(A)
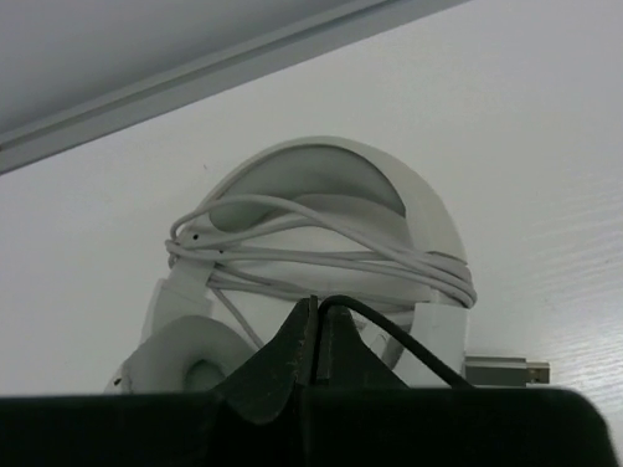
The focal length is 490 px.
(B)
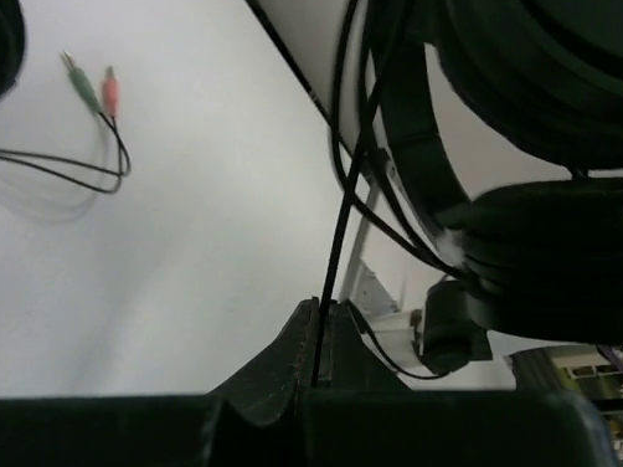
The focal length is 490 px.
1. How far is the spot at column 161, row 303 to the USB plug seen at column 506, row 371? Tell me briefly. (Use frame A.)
205 mm
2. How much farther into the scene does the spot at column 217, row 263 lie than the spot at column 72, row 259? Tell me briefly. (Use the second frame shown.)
About 105 mm further away.
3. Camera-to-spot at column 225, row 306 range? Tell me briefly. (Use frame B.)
That's 432 mm.
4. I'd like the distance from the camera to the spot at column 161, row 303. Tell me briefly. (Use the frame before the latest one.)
Approximately 301 mm.
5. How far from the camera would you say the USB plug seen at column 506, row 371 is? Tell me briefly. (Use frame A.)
256 mm, roughly.
